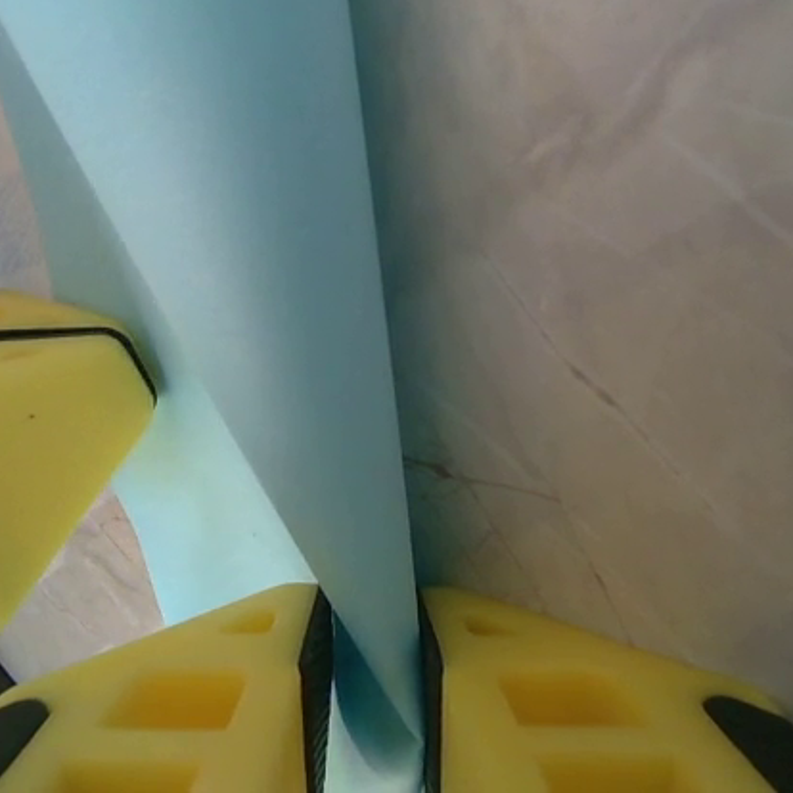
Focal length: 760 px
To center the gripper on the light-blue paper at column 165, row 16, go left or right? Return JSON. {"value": "left"}
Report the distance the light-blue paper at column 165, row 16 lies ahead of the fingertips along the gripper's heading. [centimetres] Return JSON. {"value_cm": 1.5}
